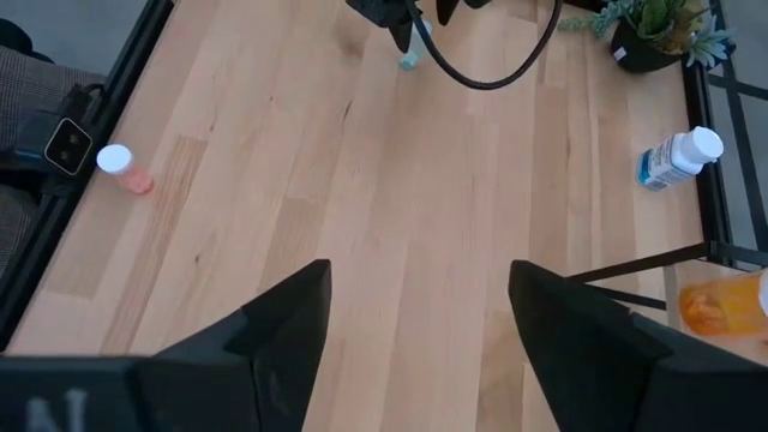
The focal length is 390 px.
Input: Distance between end-effector fingertips and the pink bottle at column 123, row 168? Report lengths in inches.
Output: 13.2 inches
Input: How far to the side of the end effector does the orange bottle at column 720, row 299 lie? Report lengths in inches.
Output: 8.9 inches right
Input: How far forward along the gripper's pointing direction does the orange bottle at column 720, row 299 sit relative to the gripper's fingertips? Report lengths in inches.
Output: 5.4 inches
Input: Relative to the claw's center line in the wrist camera, how far up or down is the orange bottle at column 720, row 299? Report lengths in inches.
Output: 3.8 inches down
